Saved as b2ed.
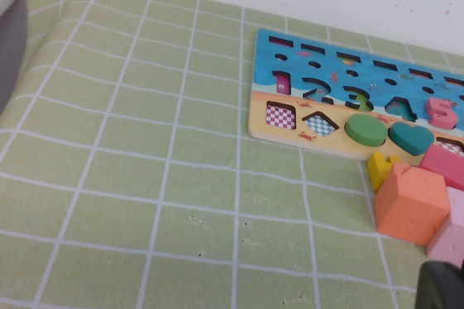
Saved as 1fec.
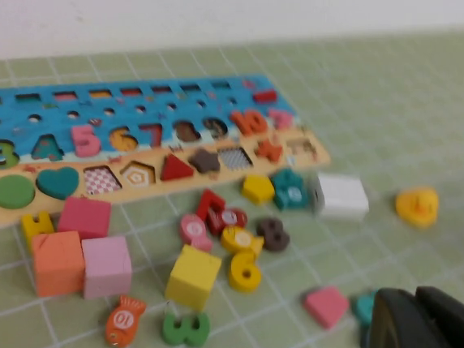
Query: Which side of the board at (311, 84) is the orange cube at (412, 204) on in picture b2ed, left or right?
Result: right
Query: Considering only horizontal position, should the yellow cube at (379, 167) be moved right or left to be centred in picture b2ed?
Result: left
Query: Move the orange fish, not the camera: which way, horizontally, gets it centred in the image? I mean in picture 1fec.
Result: right
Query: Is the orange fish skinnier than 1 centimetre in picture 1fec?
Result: no
